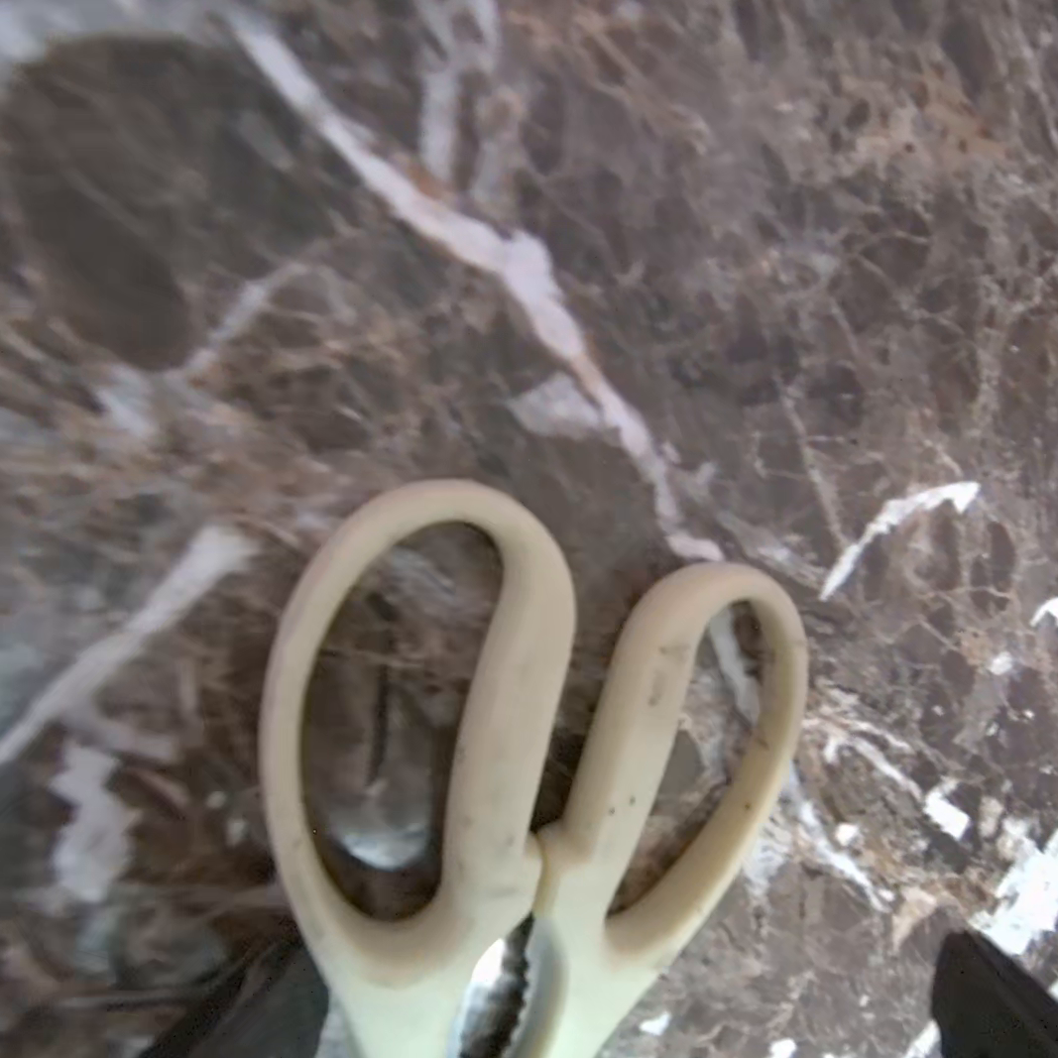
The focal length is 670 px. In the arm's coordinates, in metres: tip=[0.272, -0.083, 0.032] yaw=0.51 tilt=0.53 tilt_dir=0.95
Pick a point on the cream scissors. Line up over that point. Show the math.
Cream scissors: at (507, 852)
Where the gripper would land: (583, 904)
Error right in the image: about -0.013 m
Error up in the image: about 0.014 m
Image right, in the arm's axes = (cos(yaw), sin(yaw)) = (cos(0.51), sin(0.51)) = (0.873, 0.488)
Image up, in the arm's axes = (-sin(yaw), cos(yaw)) = (-0.488, 0.873)
Move = error right * image right + error up * image up = -0.013 * (0.873, 0.488) + 0.014 * (-0.488, 0.873) = (-0.018, 0.006) m
Target = tip + move = (0.272, -0.083) + (-0.018, 0.006) = (0.254, -0.077) m
Distance to move = sqrt((-0.018)^2 + 0.006^2) = 0.019 m
Already lined up (within 0.02 m)? 0.019 < 0.02, so yes
